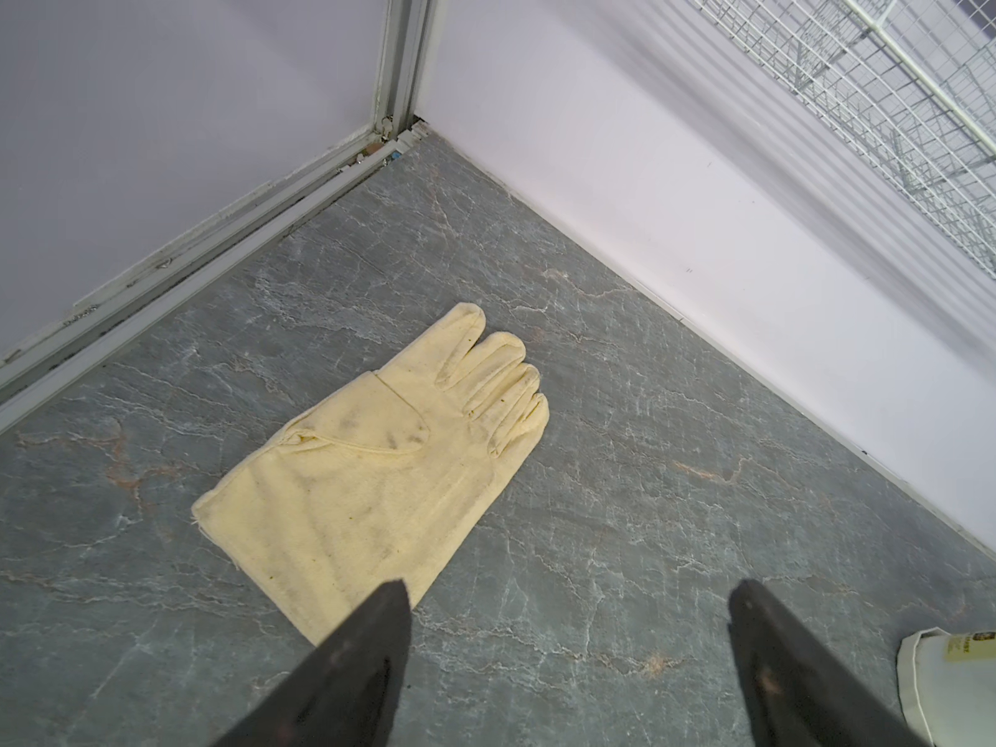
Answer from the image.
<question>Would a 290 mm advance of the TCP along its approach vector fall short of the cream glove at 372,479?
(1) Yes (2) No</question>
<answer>2</answer>
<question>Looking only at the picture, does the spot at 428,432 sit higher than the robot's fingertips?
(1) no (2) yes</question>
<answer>2</answer>
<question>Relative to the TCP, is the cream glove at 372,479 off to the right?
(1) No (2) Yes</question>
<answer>1</answer>
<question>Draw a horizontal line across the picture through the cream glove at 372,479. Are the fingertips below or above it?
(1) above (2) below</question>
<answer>2</answer>
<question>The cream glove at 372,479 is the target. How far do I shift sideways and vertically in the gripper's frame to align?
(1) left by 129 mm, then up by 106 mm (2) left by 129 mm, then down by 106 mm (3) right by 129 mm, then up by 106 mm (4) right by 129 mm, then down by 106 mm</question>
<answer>2</answer>
